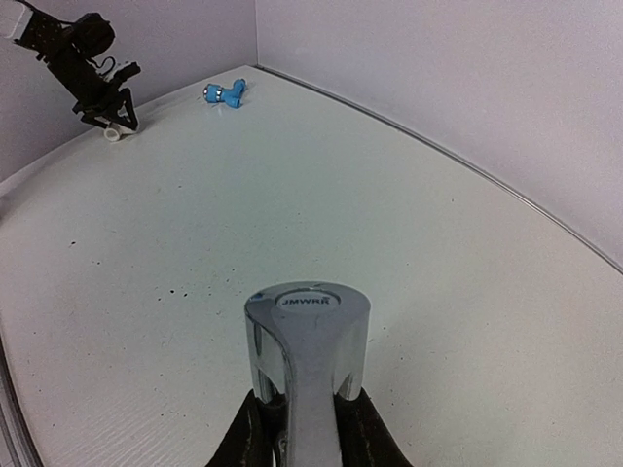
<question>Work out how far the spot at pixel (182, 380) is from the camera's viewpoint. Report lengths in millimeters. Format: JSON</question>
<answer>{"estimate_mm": 283}</answer>
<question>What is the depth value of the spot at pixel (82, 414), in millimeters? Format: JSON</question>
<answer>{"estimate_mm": 247}</answer>
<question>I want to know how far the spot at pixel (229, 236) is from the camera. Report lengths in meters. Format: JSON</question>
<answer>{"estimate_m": 0.403}</answer>
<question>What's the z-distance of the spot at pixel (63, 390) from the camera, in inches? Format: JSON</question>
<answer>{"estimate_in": 10.2}</answer>
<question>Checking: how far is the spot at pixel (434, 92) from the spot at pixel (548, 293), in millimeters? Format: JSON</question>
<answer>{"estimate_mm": 385}</answer>
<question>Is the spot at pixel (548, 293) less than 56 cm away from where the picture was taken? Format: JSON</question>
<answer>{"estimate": true}</answer>
